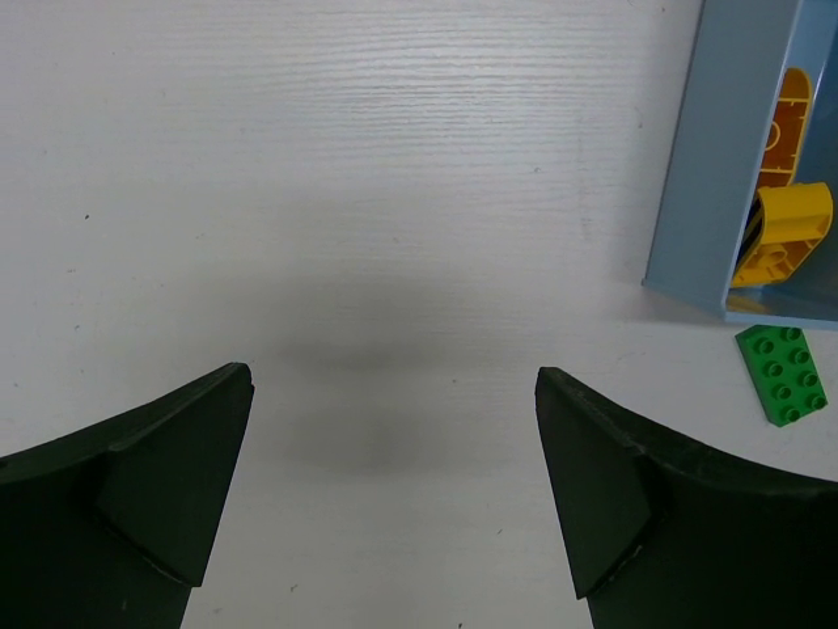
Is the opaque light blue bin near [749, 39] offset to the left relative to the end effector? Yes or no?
no
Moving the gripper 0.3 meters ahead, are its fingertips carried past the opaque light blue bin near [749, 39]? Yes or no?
yes
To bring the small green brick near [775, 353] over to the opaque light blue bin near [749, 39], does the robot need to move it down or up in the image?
up
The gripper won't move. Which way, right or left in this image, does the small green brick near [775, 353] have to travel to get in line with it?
left
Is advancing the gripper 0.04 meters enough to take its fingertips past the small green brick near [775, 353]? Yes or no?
no
